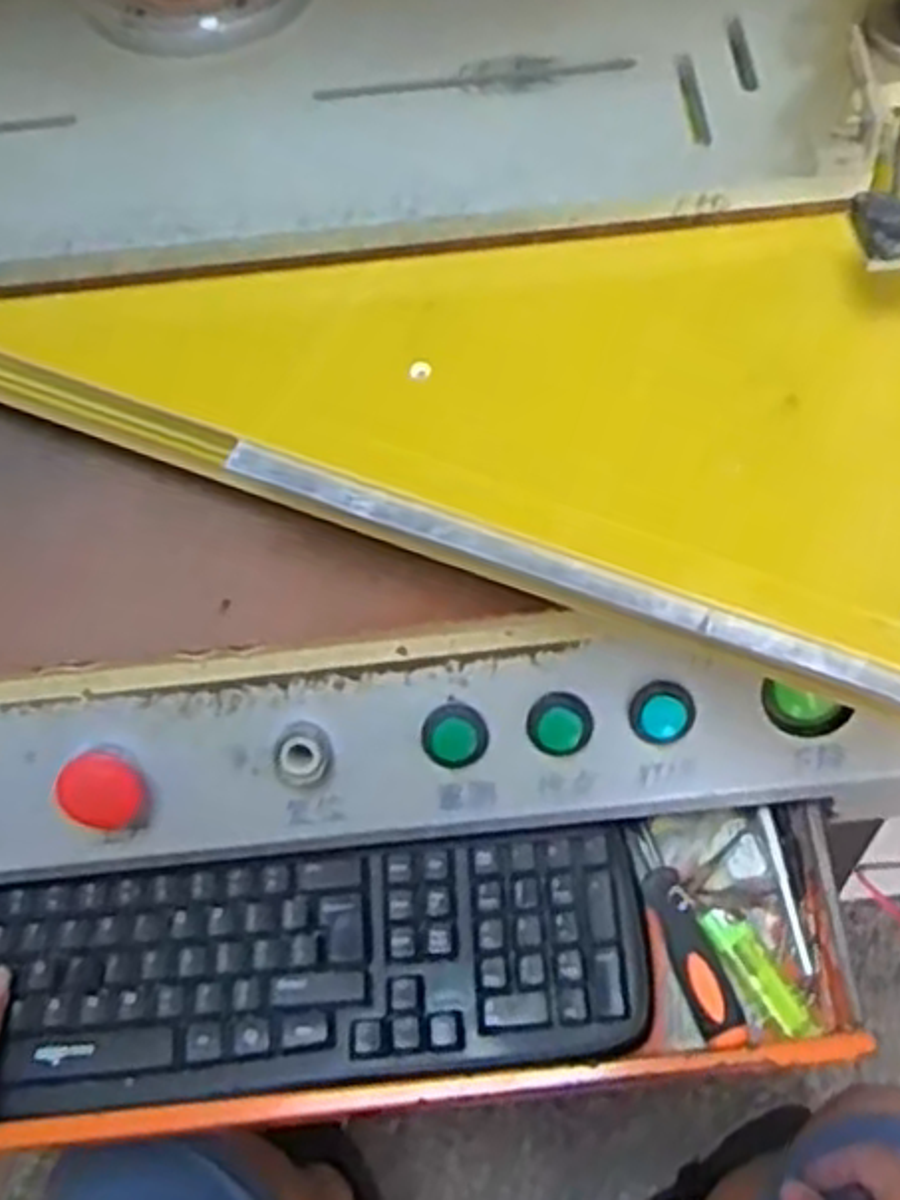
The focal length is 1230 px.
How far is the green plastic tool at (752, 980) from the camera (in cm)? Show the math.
Opposite edges: (709, 907), (803, 1038)
Real size across the line of sight ≈ 8.2 cm
Apparent size = √((803 − 709)² + (1038 − 907)²) = 161 px
Distance = focal length × real size / apparent size = 1230 × 8.2 / 161 = 62.6 cm
